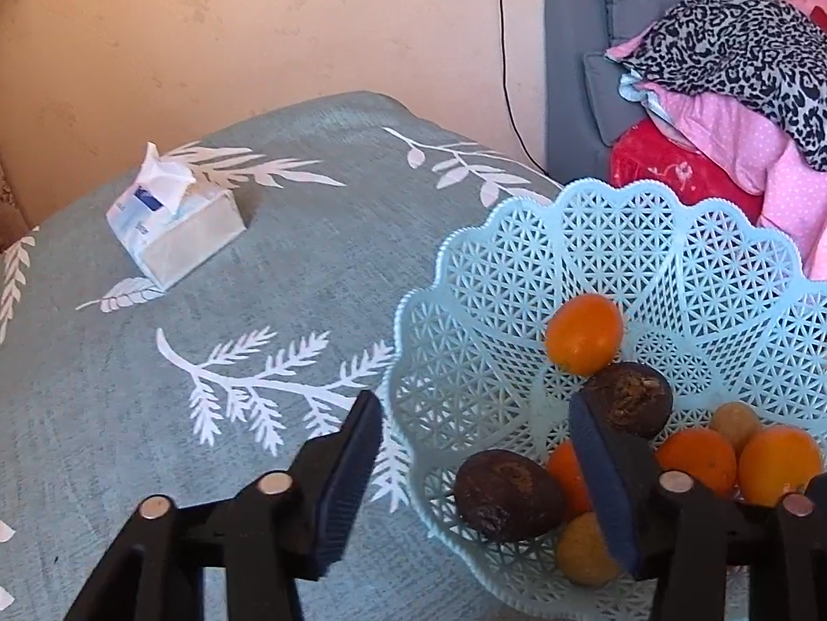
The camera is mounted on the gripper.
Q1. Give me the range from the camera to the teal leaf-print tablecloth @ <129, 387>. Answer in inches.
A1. 8.1 inches.

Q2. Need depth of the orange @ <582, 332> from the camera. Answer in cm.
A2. 18.0 centimeters.

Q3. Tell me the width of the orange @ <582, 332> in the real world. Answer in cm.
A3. 3.8 centimeters.

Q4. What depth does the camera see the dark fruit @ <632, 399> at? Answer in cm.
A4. 16.8 centimeters.

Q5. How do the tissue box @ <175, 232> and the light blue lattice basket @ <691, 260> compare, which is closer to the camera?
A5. The light blue lattice basket.

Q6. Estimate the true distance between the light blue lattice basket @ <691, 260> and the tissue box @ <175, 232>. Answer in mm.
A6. 345 millimeters.

